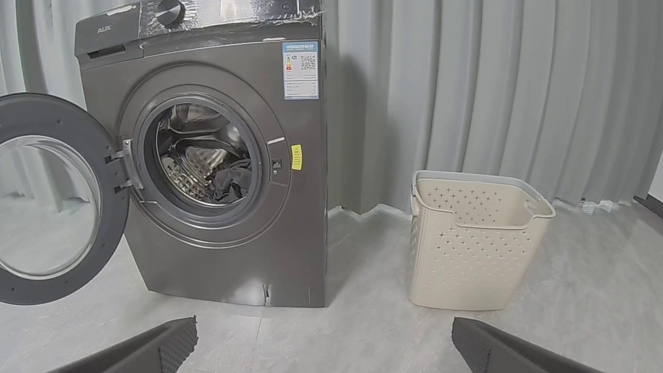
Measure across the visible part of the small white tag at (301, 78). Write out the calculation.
Physical span ≈ 11.1 cm
Edges: (300, 42), (302, 99)
Apparent span = √((302 − 300)² + (99 − 42)²) = 57 px
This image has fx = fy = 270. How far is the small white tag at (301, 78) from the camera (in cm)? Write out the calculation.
Distance from the camera = focal length × physical span ÷ apparent span = 270 × 11.1 ÷ 57 = 52.6 cm
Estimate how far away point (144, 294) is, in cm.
81.9
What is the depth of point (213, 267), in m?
0.731
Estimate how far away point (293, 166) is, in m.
0.596
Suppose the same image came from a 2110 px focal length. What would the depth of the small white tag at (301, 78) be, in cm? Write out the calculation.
Distance from the camera = focal length × physical span ÷ apparent span = 2110 × 11.1 ÷ 57 = 410.9 cm
